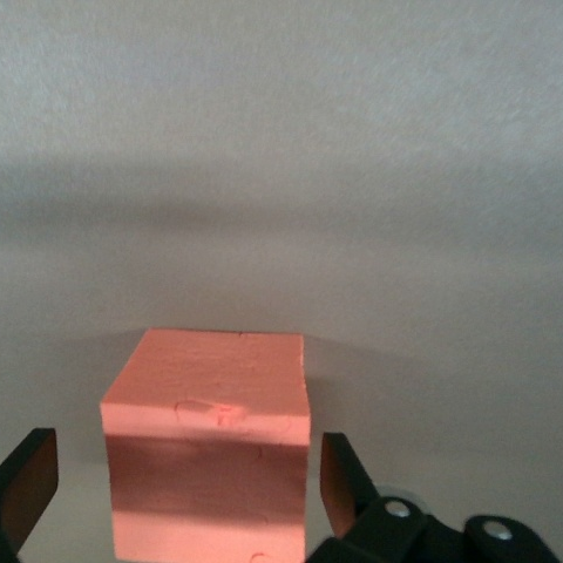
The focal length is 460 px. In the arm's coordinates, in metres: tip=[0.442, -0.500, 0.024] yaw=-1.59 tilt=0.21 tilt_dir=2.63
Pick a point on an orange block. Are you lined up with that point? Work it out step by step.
Orange block: pixel (205, 453)
Spot straight below the gripper: (189, 458)
Error right in the picture ≈ 0.011 m
Error up in the picture ≈ 0.025 m
Picture right, in the arm's axes = (cos(yaw), sin(yaw)) = (cos(-1.59), sin(-1.59)) = (-0.019, -1.000)
Picture up, in the arm's axes = (-sin(yaw), cos(yaw)) = (1.000, -0.019)
Move = error right × picture right + error up × picture up = 0.011 × (-0.019, -1.000) + 0.025 × (1.000, -0.019) = (0.025, -0.011) m
Goal = tip + move = (0.442, -0.500) + (0.025, -0.011) = (0.467, -0.511) m
Length of the move = √(0.025² + (-0.011)²) = 0.027 m
Lined up (within 0.02 m)? 0.027 ≥ 0.02, so no
